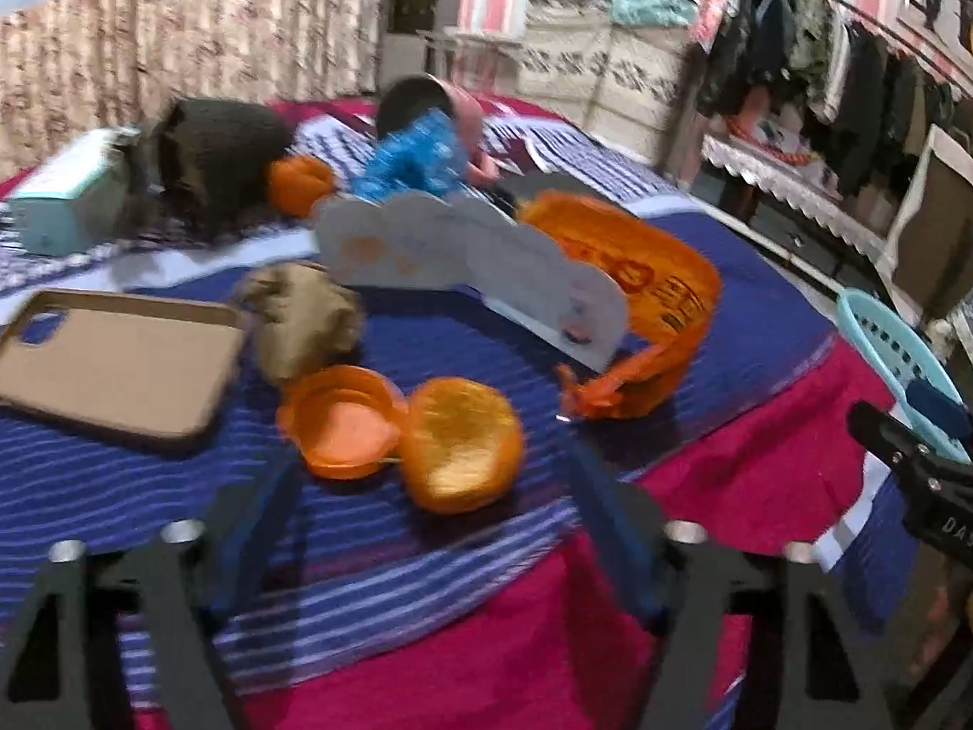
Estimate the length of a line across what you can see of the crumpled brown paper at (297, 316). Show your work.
Physical size ~ 4.1 cm
Opposite edges: (269, 264), (325, 365)
Apparent size = sqrt((325 - 269)**2 + (365 - 264)**2) = 115 px
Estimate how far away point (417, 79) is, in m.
0.283
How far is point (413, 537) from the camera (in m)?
0.122
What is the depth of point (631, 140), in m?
1.729
